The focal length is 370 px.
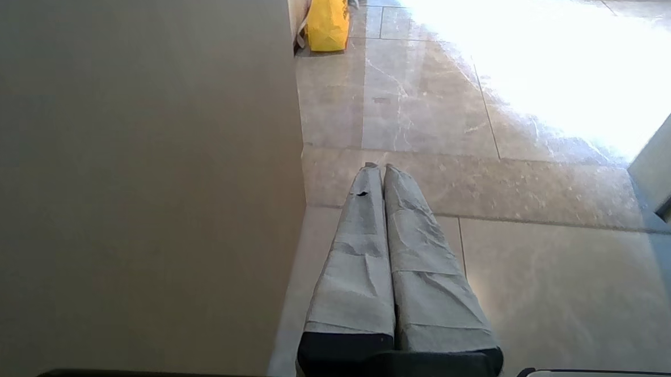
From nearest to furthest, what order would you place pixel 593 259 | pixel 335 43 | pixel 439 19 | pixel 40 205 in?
pixel 40 205 → pixel 593 259 → pixel 335 43 → pixel 439 19

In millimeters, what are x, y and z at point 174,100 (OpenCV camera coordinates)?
(-143, -78, 333)

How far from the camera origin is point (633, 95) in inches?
55.35

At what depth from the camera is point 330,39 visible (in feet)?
5.31

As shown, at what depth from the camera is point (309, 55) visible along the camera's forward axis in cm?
166.8

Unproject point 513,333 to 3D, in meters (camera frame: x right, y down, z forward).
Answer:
(0.375, 0.307, 0.759)

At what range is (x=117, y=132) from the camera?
26.1 centimetres

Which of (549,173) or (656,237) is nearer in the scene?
(656,237)

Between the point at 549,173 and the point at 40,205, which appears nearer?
the point at 40,205

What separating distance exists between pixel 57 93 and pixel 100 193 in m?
0.07

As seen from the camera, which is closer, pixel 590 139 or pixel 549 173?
pixel 549 173

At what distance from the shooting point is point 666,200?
0.94 metres

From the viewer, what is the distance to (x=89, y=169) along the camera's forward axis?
23.7 cm

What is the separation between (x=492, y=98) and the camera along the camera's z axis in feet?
4.57

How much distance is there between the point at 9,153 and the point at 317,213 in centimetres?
83.0

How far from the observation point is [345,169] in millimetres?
1127

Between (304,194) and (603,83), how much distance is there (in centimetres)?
134.9

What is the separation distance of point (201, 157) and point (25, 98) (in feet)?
0.66

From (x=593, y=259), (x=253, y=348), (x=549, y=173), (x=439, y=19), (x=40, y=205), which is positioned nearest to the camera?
(x=40, y=205)

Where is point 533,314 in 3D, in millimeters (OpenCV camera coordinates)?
(434, 277, 788)

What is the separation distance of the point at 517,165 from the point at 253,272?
0.90 metres

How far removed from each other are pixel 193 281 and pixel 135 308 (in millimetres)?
95

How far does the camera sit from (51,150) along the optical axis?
0.686 feet
